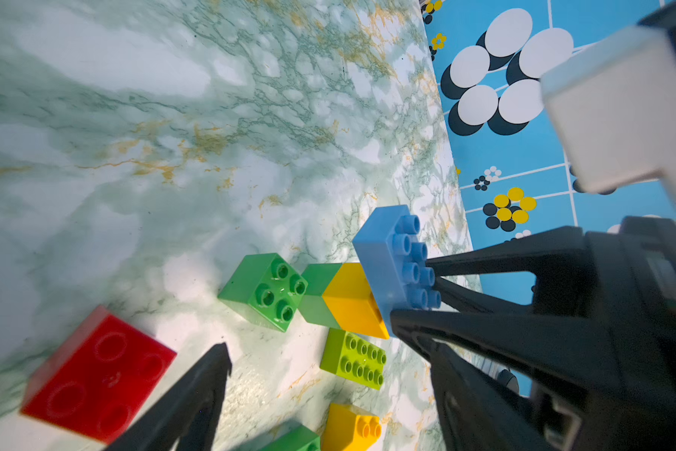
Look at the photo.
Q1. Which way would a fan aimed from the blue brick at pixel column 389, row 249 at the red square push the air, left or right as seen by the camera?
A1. Left.

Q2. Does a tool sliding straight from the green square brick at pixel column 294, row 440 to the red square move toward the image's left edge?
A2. Yes.

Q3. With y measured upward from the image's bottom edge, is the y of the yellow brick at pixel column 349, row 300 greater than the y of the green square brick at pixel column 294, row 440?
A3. Yes.

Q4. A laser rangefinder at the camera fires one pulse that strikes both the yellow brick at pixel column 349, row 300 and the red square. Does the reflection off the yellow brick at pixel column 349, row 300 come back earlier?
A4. No.

